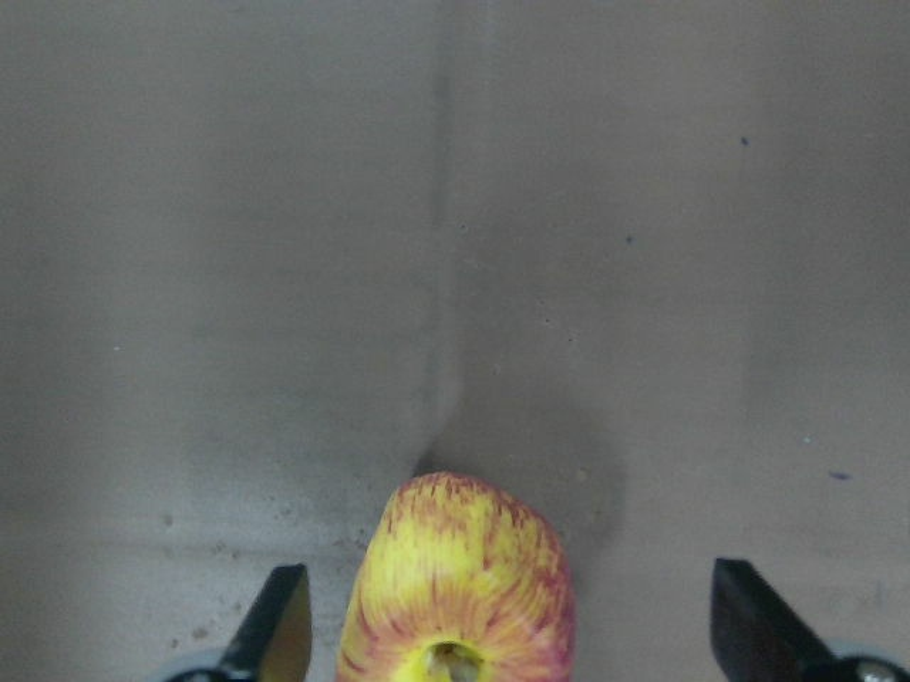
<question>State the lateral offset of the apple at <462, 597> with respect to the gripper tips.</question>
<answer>Left: 11 mm</answer>
